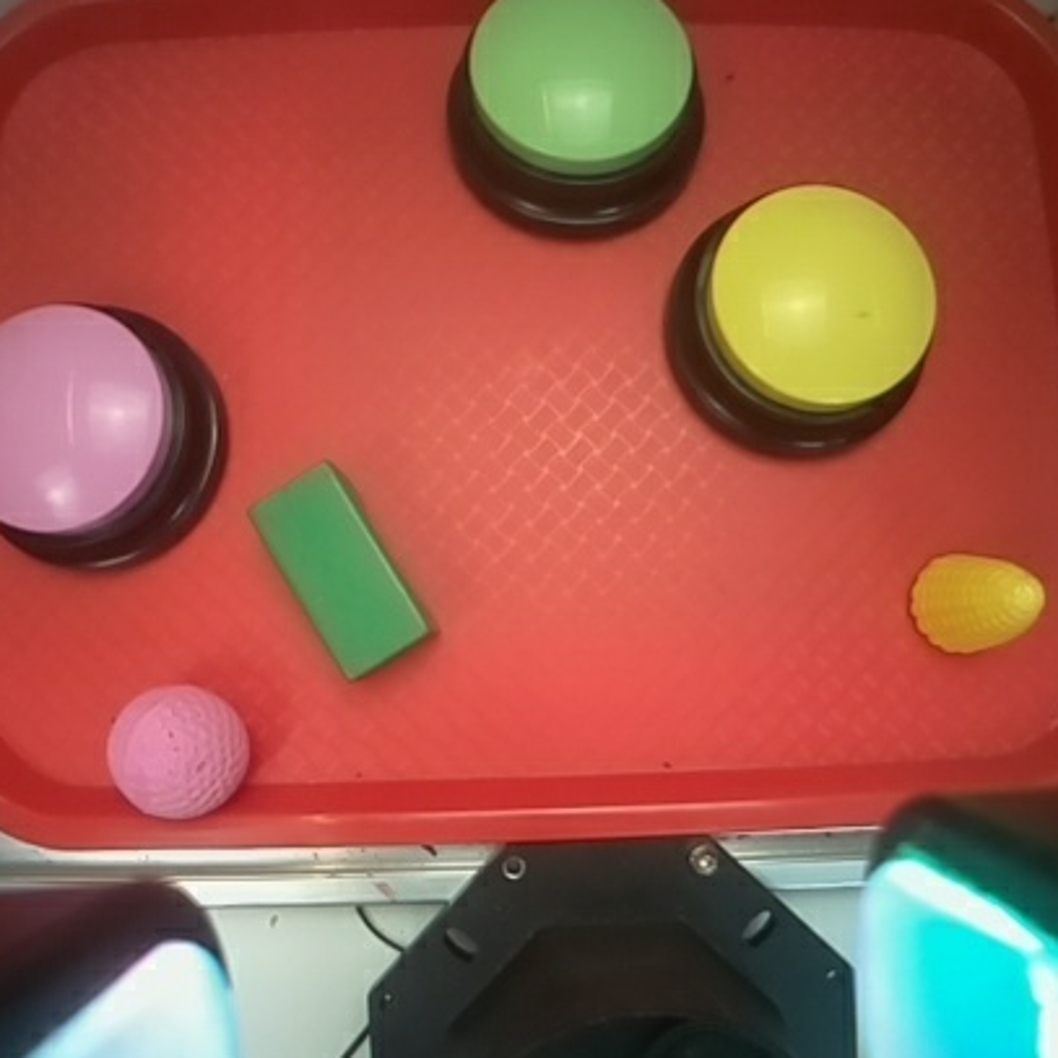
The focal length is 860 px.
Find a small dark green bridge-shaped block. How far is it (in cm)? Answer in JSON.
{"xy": [341, 567], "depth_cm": 24.7}
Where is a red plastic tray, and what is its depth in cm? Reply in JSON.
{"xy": [544, 749], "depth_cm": 27.6}
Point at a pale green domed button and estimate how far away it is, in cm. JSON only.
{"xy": [580, 84], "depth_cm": 24.9}
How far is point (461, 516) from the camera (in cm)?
28.1
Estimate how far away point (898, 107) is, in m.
0.292
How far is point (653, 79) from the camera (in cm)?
25.0
